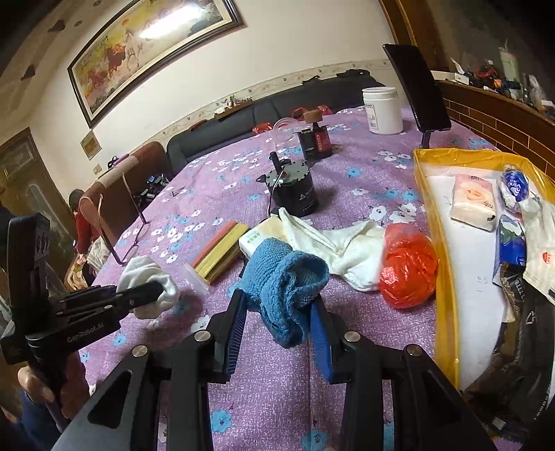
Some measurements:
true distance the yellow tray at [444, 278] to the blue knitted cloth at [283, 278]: 11 cm
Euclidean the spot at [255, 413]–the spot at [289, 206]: 22 cm
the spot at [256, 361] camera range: 15 cm
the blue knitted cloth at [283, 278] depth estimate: 11 cm
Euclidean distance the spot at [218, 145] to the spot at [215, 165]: 100 cm
